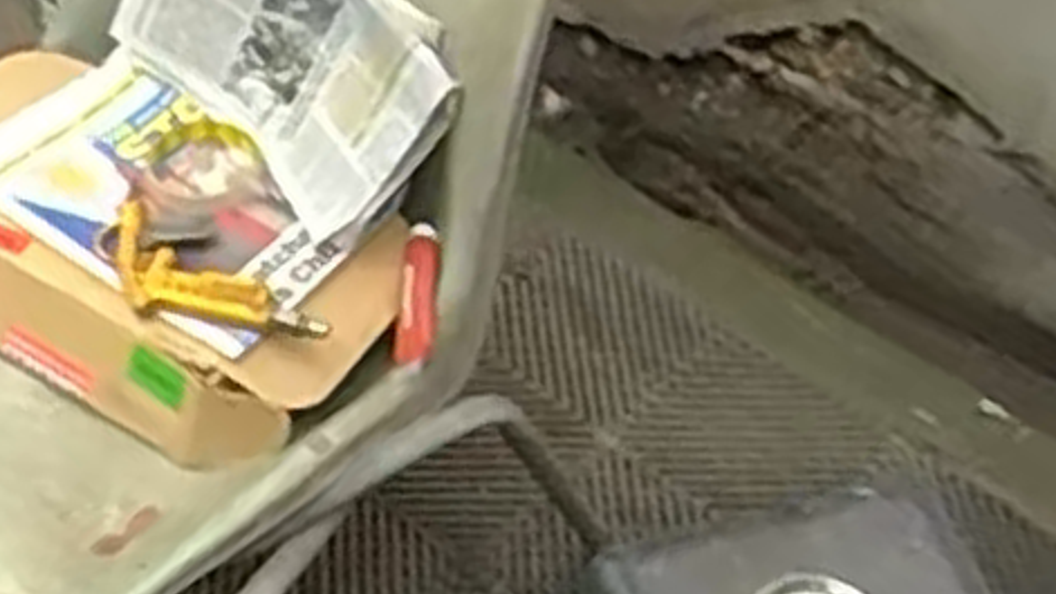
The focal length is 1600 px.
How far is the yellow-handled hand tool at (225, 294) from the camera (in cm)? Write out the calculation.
Opposite edges: (124, 203), (324, 339)
Physical size across the line of sight ~ 16.3 cm
Size in pixels = sqrt((324 - 124)**2 + (339 - 203)**2) = 242 px
Depth = focal length * physical size / size in pixels = 1600 * 16.3 / 242 = 107.8 cm
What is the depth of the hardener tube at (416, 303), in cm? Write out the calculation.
Opposite edges: (425, 224), (411, 366)
Physical size across the line of sight ~ 9.9 cm
Size in pixels = sqrt((425 - 411)**2 + (366 - 224)**2) = 143 px
Depth = focal length * physical size / size in pixels = 1600 * 9.9 / 143 = 110.8 cm
